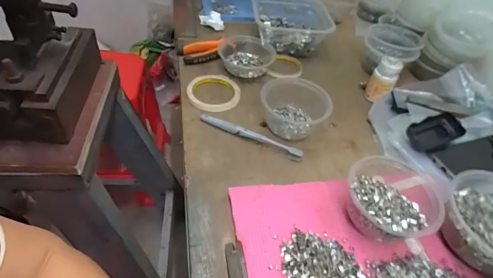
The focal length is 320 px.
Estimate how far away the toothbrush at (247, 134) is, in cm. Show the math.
Opposite edges: (200, 115), (302, 156)
Real size across the line of sight ≈ 18.0 cm
Apparent size = √((302 - 200)² + (156 - 115)²) = 110 px
Distance from the camera = focal length · real size / apparent size = 320 · 18.0 / 110 = 52.4 cm
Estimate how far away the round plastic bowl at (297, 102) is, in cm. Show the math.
Opposite edges: (261, 102), (332, 102)
Real size across the line of sight ≈ 11.9 cm
Apparent size = 332 - 261 = 71 px
Distance from the camera = focal length · real size / apparent size = 320 · 11.9 / 71 = 53.6 cm
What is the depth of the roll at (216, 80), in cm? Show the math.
Opposite edges: (186, 93), (240, 93)
Real size across the line of sight ≈ 10.2 cm
Apparent size = 240 - 186 = 54 px
Distance from the camera = focal length · real size / apparent size = 320 · 10.2 / 54 = 60.4 cm
